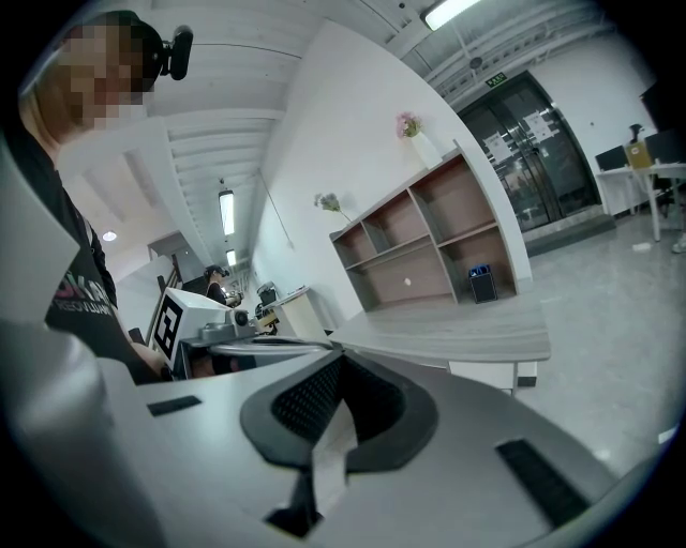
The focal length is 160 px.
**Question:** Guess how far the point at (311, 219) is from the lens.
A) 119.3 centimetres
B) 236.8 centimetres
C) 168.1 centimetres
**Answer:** A) 119.3 centimetres

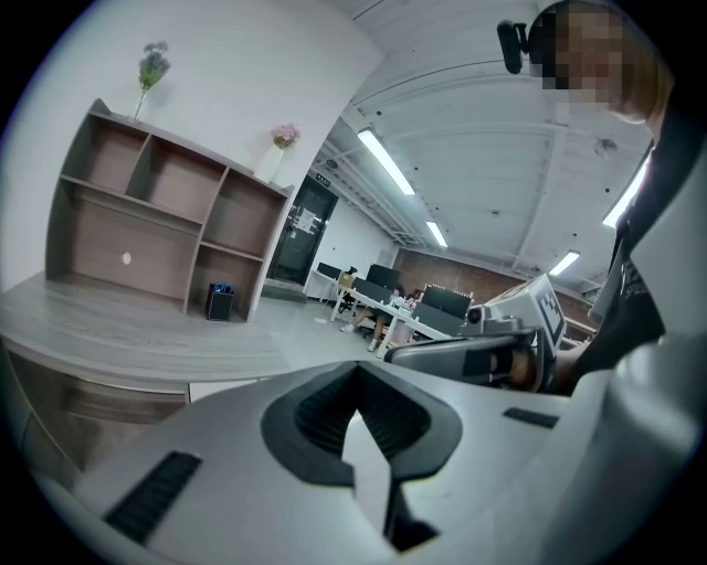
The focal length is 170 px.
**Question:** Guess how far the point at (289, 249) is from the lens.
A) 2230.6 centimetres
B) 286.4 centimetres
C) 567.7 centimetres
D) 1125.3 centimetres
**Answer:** B) 286.4 centimetres

